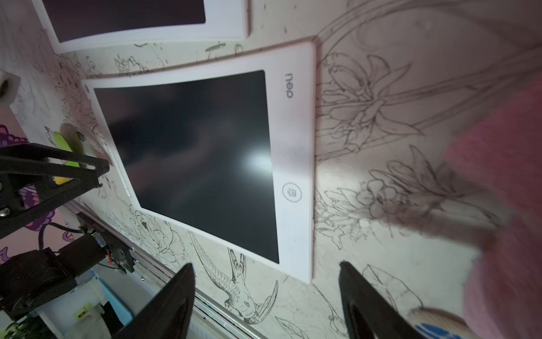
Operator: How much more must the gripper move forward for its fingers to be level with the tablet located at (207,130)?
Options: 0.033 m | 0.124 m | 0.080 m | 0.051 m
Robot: 0.080 m
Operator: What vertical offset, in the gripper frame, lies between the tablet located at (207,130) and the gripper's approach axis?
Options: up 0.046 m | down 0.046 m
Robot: up 0.046 m
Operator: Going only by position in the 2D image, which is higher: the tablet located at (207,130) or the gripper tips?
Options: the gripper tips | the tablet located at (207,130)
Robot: the tablet located at (207,130)
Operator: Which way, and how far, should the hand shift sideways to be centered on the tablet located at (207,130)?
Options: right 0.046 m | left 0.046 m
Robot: left 0.046 m
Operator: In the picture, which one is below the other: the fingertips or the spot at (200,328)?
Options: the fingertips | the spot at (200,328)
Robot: the spot at (200,328)
